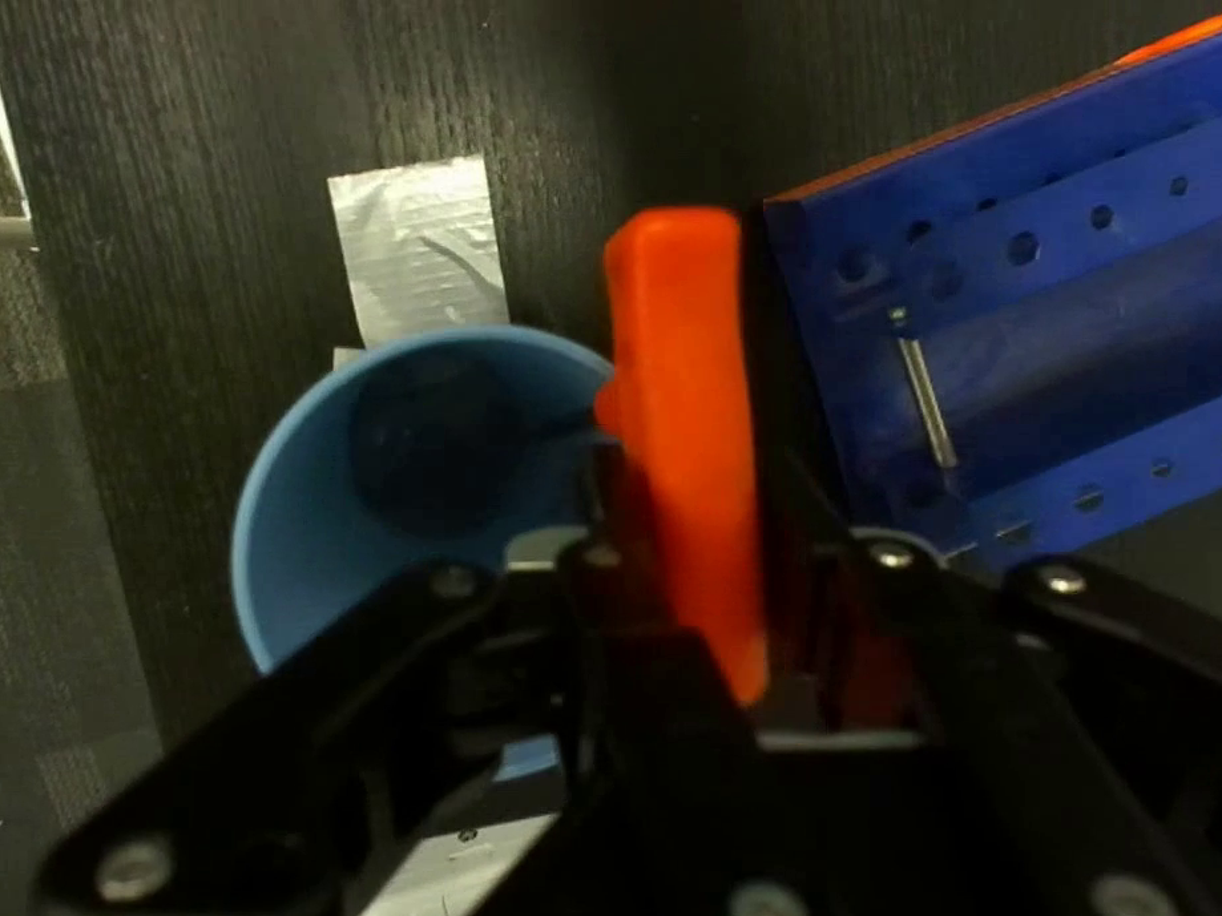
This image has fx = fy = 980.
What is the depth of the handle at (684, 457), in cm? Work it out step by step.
Real size ≈ 1.9 cm
Opposite edges: (628, 461), (756, 453)
Apparent size = √((756 − 628)² + (461 − 453)²) = 128 px
Depth = focal length × real size / apparent size = 980 × 1.9 / 128 = 14.5 cm
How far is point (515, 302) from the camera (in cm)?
30.7
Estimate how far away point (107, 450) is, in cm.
30.3
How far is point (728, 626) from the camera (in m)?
0.15
